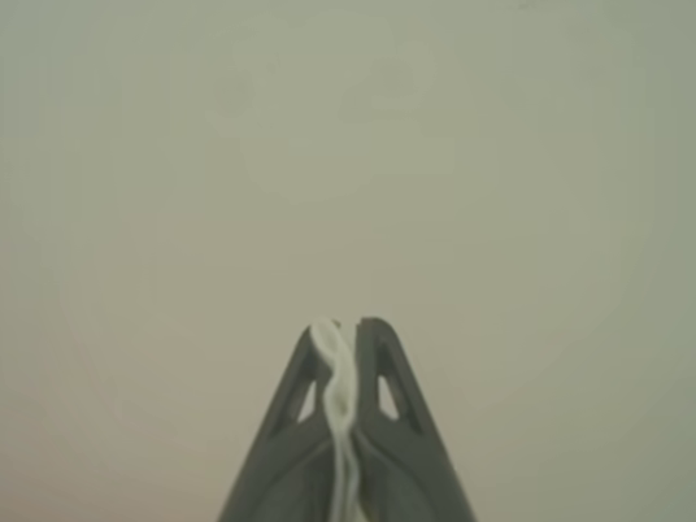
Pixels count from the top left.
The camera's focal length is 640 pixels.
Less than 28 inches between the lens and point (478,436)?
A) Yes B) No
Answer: A) Yes
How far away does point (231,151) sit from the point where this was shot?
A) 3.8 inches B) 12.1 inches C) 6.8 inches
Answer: B) 12.1 inches
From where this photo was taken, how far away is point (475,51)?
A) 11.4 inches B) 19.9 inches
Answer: A) 11.4 inches
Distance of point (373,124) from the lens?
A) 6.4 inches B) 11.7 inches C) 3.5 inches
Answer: B) 11.7 inches
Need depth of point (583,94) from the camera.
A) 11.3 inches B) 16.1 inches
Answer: A) 11.3 inches
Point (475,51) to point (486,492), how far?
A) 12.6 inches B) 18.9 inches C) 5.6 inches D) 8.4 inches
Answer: D) 8.4 inches
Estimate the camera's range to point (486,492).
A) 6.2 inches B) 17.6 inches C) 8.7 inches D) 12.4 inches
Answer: D) 12.4 inches
